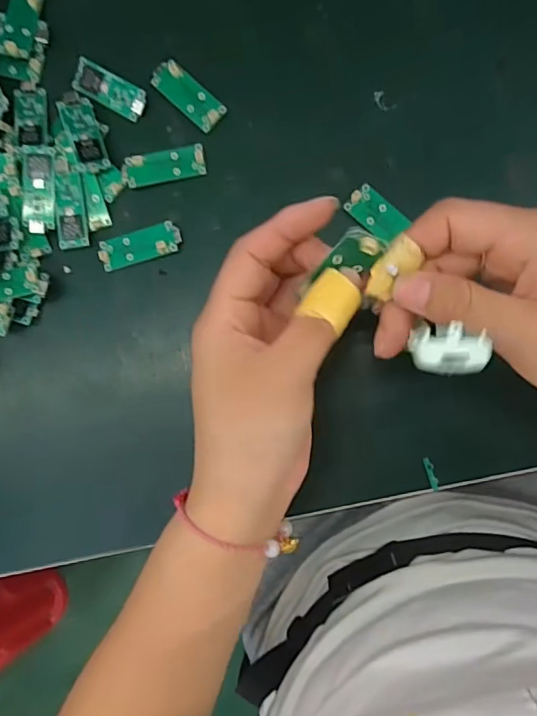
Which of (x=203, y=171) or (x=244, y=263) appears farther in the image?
(x=203, y=171)

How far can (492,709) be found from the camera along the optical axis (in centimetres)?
17.9

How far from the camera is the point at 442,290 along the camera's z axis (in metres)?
0.193

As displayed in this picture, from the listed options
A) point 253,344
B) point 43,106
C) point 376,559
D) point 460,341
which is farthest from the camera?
point 376,559

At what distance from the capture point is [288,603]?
15.51 inches

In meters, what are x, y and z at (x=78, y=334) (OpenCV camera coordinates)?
(-0.118, -0.014, 0.317)

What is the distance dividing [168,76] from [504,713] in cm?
35.1

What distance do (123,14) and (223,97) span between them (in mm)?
83

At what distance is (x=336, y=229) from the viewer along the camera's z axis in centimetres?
29.2

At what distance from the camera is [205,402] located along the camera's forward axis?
0.702 feet

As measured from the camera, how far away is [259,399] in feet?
0.656

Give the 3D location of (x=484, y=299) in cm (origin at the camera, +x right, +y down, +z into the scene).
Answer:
(8.0, -2.2, 18.9)

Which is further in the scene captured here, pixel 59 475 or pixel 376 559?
pixel 376 559

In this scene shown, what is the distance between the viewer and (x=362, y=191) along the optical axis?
0.289 m

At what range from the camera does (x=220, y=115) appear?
11.97 inches

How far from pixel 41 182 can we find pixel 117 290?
7.8cm

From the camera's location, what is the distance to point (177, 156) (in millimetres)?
306

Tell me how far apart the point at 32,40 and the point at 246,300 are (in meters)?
0.242

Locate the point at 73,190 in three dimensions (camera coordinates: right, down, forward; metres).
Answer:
(-0.118, -0.101, 0.309)

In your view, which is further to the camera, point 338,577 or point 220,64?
point 338,577

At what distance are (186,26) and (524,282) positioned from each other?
9.97 inches

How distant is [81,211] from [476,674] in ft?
1.045

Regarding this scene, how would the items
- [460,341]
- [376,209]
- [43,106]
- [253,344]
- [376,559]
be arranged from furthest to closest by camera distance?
[376,559] → [43,106] → [376,209] → [253,344] → [460,341]
